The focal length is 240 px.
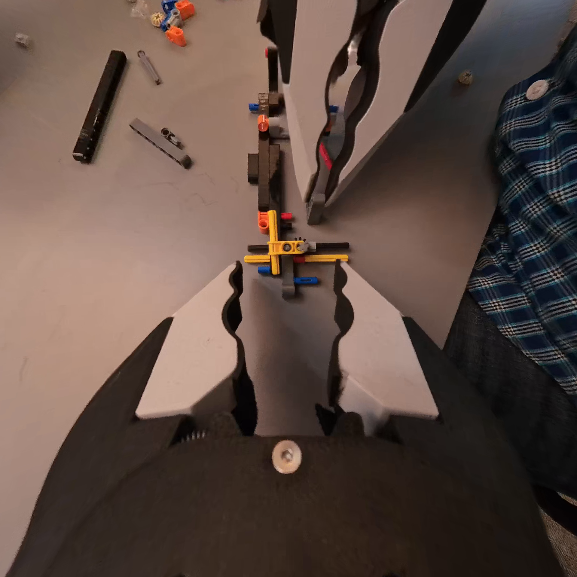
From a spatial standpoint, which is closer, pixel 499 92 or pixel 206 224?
pixel 206 224

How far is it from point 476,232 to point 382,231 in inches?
2.87

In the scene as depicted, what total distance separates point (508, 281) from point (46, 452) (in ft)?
1.064

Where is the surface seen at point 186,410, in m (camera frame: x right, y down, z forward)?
(-0.026, 0.031, 0.061)

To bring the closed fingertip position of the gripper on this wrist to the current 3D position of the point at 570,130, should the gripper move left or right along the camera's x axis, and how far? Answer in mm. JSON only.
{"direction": "right", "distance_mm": 152}

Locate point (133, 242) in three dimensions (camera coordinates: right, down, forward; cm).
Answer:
(-10.9, -3.2, 17.0)

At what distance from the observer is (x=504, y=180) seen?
0.176 metres

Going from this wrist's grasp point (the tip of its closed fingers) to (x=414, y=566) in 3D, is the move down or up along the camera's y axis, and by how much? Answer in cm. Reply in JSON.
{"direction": "down", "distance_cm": 5.8}

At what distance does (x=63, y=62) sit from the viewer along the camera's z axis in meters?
0.199

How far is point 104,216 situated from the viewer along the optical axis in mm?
173

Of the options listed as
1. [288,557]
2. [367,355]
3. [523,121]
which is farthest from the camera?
[523,121]

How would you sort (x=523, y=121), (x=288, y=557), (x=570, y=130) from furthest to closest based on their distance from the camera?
(x=523, y=121) > (x=570, y=130) > (x=288, y=557)

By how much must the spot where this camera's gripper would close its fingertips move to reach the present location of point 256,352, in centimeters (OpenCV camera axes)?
(-2.1, 5.7, 0.7)

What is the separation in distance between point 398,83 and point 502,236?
5.70 inches

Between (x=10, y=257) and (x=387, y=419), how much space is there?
0.243 metres

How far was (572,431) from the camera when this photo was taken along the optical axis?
0.170 metres

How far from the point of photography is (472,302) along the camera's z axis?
0.627ft

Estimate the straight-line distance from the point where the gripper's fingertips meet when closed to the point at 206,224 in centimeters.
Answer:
7.2

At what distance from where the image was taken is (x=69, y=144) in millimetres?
184

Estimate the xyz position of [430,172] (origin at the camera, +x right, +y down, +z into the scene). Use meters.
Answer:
(0.114, -0.093, 0.194)

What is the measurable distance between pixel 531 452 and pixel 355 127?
25.9 centimetres

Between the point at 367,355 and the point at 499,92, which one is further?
the point at 499,92

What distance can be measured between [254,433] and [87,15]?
1.201ft

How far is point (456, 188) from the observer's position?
0.629 feet

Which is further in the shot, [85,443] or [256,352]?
[256,352]

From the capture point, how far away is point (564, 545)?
2.469ft

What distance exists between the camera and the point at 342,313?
0.336ft
